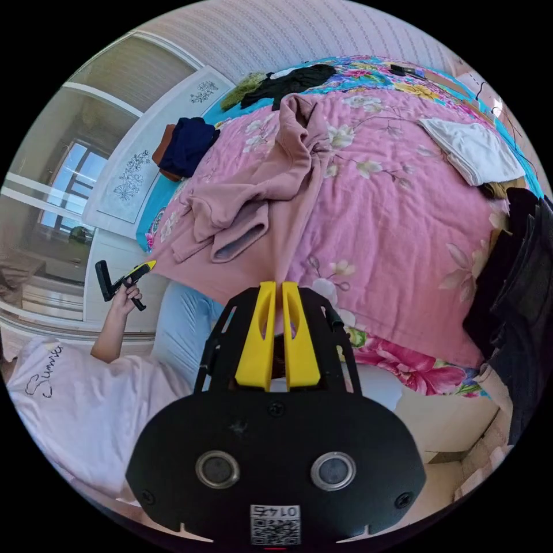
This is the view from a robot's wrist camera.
Identify the one closer to the camera: the spot at <184, 163> or the spot at <314, 266>.
the spot at <314, 266>
Please estimate how far the spot at <348, 311> lies from the spot at <184, 163>. (Unit: centimeters)
approx. 82.1 centimetres
Estimate how far the spot at <303, 298> lies from the spot at <314, 266> in the physical scene. (Unit: centimeters)
approx. 16.3 centimetres
how far past the spot at <159, 219> is the spot at <158, 286>, depth-wise
(Unit: centimeters)
approx. 60.2 centimetres
If I drew a straight line from the spot at <306, 277> to the spot at <159, 219>, how long would it be? (Unit: centimeters)
approx. 83.6 centimetres
